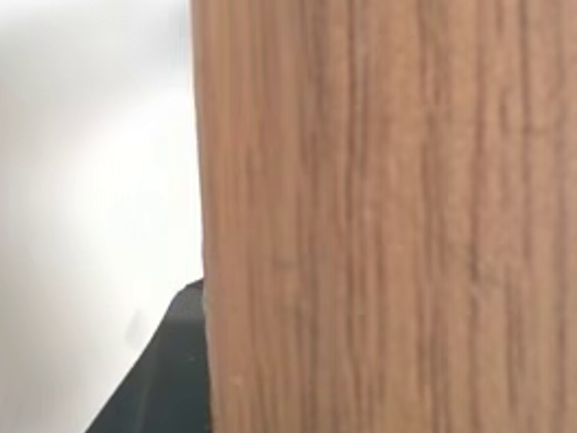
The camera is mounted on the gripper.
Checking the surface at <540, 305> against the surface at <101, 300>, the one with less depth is the surface at <540, 305>.
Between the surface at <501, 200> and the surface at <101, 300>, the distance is 0.15 m.
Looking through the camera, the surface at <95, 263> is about 0.20 m away.
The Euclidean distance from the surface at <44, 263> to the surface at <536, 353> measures 0.15 m.
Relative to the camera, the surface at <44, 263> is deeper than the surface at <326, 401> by 0.13 m.
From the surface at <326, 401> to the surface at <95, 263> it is 0.15 m.
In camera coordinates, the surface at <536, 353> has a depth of 0.05 m.
